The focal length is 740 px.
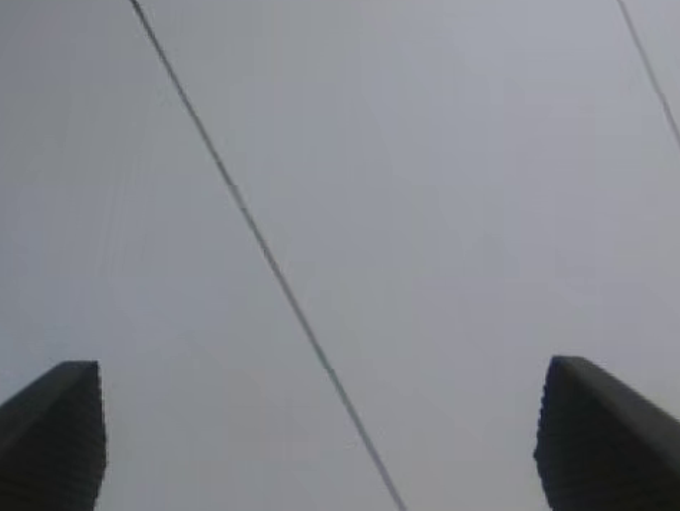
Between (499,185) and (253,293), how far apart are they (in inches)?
9.05

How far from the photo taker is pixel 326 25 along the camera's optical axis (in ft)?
1.926

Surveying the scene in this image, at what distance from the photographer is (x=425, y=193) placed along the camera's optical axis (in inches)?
24.40

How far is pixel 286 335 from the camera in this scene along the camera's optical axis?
599 mm

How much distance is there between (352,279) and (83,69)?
262mm

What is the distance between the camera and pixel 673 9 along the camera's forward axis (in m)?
0.657

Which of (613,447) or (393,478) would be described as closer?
(613,447)

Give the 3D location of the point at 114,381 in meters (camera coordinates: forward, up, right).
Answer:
(0.569, -0.096, -0.173)

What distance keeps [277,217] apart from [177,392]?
0.519 feet

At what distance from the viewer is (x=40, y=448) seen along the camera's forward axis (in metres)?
0.098

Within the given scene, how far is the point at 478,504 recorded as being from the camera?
25.82 inches

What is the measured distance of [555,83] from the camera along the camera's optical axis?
0.642 m

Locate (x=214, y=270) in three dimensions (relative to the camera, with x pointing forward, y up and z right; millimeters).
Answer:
(580, -12, -99)

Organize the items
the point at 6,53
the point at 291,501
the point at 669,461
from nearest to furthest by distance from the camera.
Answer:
the point at 669,461
the point at 6,53
the point at 291,501

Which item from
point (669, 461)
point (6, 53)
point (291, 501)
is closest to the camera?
point (669, 461)

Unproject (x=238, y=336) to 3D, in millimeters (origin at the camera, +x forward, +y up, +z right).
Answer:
(589, -64, -81)

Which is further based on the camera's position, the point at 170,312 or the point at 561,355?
the point at 561,355

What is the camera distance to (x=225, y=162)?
22.72 inches

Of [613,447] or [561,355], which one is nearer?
[613,447]

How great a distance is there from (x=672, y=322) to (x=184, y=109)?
473 millimetres

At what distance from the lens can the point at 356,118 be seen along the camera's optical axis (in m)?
0.600

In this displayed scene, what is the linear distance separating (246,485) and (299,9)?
15.09 inches

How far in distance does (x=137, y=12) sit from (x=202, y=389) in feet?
0.963
